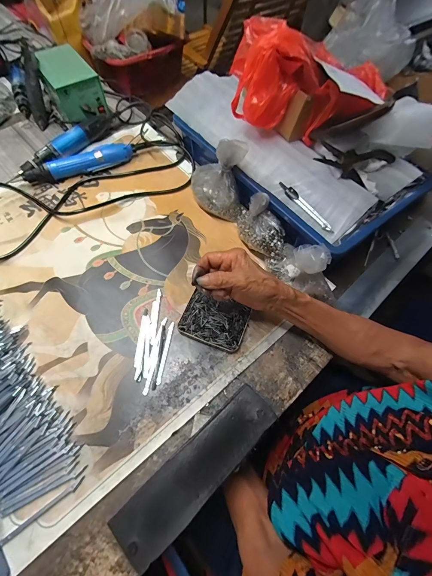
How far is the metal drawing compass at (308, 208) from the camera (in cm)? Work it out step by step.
Opposite edges: (279, 182), (331, 232)
Physical size across the line of sight ≈ 11.2 cm
Size in the image = √((331 − 279)² + (232 − 182)²) = 72 px
Focal length ≈ 270 px
Depth = focal length × physical size / size in the image = 270 × 11.2 / 72 = 42.0 cm
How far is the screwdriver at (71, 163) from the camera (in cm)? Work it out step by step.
Opposite edges: (23, 179), (132, 149)
Physical size across the line of sight ≈ 22.8 cm
Size in the image = √((132 − 23)² + (179 − 149)²) = 113 px
Depth = focal length × physical size / size in the image = 270 × 22.8 / 113 = 54.5 cm
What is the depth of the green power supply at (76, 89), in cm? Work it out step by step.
Opposite edges: (57, 45), (85, 120)
Physical size across the line of sight ≈ 17.3 cm
Size in the image = √((85 − 57)² + (120 − 45)²) = 80 px
Depth = focal length × physical size / size in the image = 270 × 17.3 / 80 = 58.4 cm
